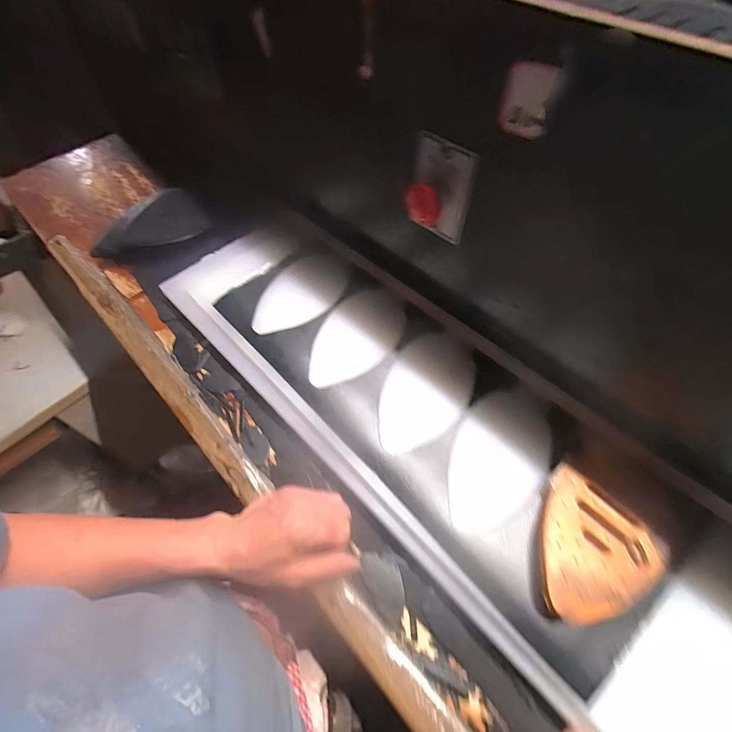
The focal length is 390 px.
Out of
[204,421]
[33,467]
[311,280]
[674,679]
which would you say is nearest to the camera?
[674,679]

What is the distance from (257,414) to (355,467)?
0.156 meters

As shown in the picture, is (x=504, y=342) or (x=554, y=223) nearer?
(x=554, y=223)

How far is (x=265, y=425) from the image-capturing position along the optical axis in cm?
49.5

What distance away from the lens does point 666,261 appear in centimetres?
35.8

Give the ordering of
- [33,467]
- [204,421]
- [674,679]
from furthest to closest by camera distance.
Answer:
[33,467]
[204,421]
[674,679]

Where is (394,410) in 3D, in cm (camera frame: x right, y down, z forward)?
(3.3, 5.1, 44.8)

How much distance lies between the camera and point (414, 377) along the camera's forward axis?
46.9 cm

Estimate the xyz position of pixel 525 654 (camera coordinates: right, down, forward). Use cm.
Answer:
(13.7, 24.8, 33.8)

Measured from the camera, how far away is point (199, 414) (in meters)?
0.480

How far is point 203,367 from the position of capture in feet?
1.772

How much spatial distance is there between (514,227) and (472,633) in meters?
0.376

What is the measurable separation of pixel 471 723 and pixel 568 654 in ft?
0.350

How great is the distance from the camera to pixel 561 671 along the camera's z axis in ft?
1.075

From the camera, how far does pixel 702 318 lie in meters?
0.379

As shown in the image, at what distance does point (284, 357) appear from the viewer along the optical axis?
49.1 cm

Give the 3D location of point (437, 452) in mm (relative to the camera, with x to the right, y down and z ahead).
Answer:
(77, 93, 423)

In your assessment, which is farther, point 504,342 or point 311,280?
point 311,280

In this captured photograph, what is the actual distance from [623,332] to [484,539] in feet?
0.806

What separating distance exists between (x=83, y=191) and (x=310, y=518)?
0.806 metres

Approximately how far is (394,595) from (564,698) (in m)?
0.157

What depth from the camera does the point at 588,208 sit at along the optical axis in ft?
1.075

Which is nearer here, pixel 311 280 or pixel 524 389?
pixel 524 389
